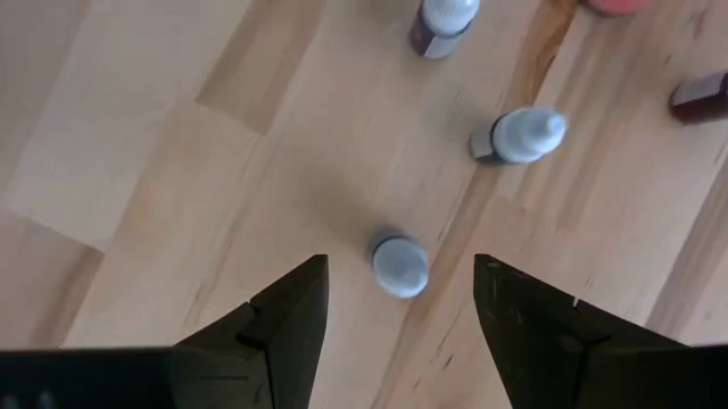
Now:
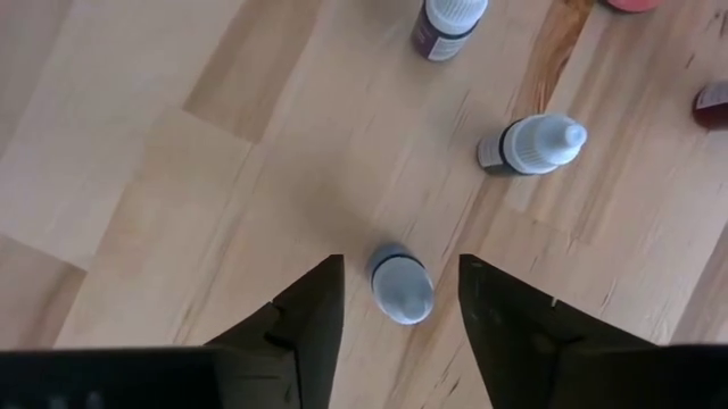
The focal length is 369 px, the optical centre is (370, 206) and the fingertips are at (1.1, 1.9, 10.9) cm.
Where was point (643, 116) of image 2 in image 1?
[624, 111]
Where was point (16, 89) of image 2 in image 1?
[36, 80]
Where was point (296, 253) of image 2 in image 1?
[301, 238]
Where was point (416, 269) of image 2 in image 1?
[413, 250]
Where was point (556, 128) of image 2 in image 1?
[540, 119]
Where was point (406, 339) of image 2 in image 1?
[405, 312]
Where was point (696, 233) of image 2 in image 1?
[672, 220]
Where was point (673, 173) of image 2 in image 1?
[652, 163]
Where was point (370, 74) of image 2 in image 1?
[370, 71]
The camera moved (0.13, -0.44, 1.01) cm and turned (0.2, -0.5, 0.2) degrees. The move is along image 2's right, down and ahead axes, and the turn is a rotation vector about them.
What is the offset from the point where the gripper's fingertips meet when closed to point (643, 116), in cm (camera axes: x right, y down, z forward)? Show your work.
Same point in image 1: (624, 111)
Lens distortion: small
Corrected for the turn = (624, 111) rotated by (-0.2, 0.5, -0.2) degrees = (628, 111)
Shift in x = 628 − 643 = -15 px
Pixels from centre = 628 − 370 = 258 px
Depth = (focal length × move right − pixels from centre × move ahead) ÷ shift = (369 × 0.13 − 258 × 1.01) ÷ (-15) = (47.97 − 260.58) ÷ (-15) = -212.61 ÷ (-15) = 14.2 cm
Right of the camera ≈ 10.7 cm
Down from the camera ≈ -3.5 cm
From the fingertips = (right, down, depth) − fingertips = (10.7, -3.5, 14.2) − (1.1, 1.9, 10.9) = (9.6, -5.4, 3.3) cm
If I closed now, would that point be between the fingertips? no
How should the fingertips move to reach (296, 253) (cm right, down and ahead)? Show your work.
Same point in image 1: (301, 238)
Lens distortion: small
Corrected for the turn = (301, 238) rotated by (-0.2, 0.5, -0.2) degrees = (304, 239)
Shift in y = 239 − 253 = -14 px
Pixels from centre = 239 − 206 = 33 px
Depth = (focal length × move down − pixels from centre × move ahead) ÷ shift = (369 × (-0.44) − 33 × 1.01) ÷ (-14) = (-162.36 − 33.33) ÷ (-14) = -195.69 ÷ (-14) = 14.0 cm
Right of the camera = (x − centre x) × depth ÷ focal length = (296 − 370) × 14.0 ÷ 369 = -2.8 cm
Down from the camera = (y − centre y) × depth ÷ focal length = (253 − 206) × 14.0 ÷ 369 = 1.8 cm
From the fingertips = (right, down, depth) − fingertips = (-2.8, 1.8, 14.0) − (1.1, 1.9, 10.9) = (-3.9, -0.1, 3.1) cm
If I closed now, would that point be between the fingertips? no
